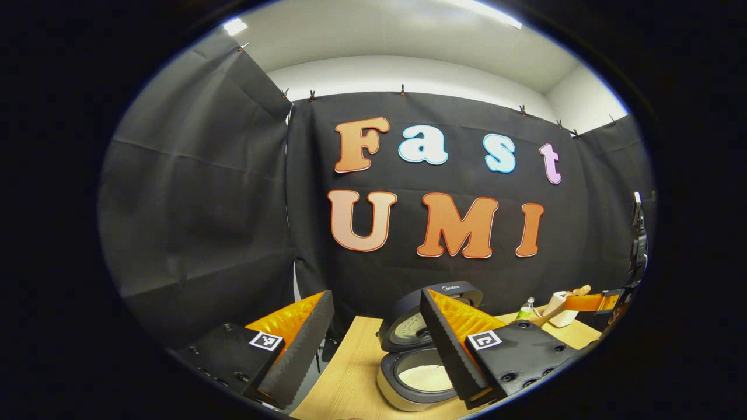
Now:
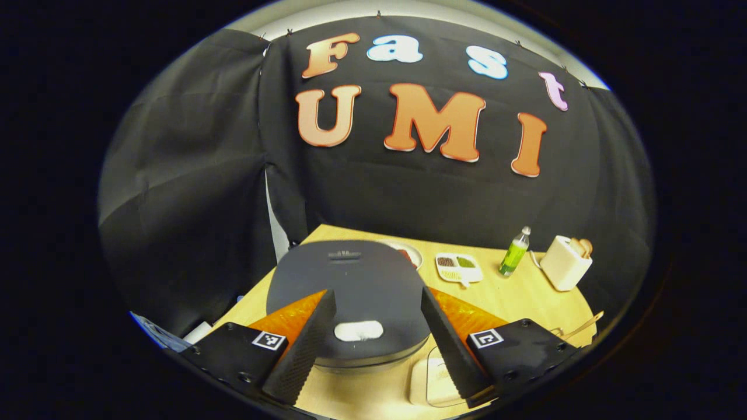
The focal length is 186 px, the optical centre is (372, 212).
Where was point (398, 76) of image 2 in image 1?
[428, 182]
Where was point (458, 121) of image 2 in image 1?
[477, 226]
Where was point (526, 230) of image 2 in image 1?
[531, 299]
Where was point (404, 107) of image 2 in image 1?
[434, 218]
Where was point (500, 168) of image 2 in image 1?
[507, 257]
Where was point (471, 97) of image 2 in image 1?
[488, 200]
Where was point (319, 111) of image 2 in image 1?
[354, 214]
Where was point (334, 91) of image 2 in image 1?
[369, 196]
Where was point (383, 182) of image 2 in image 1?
[415, 282]
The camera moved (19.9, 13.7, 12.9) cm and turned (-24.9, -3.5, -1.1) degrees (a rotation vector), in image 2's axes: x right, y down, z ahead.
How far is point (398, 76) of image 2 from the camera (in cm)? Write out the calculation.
In image 1: (428, 182)
Lens distortion: too large to triangulate
Estimated depth ≈ 50.9 cm
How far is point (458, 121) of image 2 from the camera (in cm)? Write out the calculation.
In image 1: (477, 226)
Lens distortion: too large to triangulate
Estimated depth ≈ 52.9 cm
